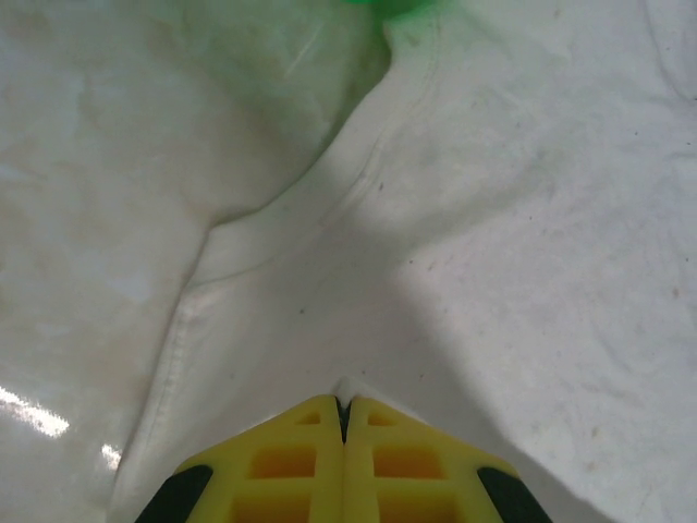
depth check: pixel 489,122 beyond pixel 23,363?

yes

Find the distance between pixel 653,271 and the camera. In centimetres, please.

30.4

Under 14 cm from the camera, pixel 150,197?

no

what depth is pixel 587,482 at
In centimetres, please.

30.0

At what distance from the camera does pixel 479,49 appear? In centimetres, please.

23.7

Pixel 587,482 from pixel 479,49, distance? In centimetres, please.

29.7

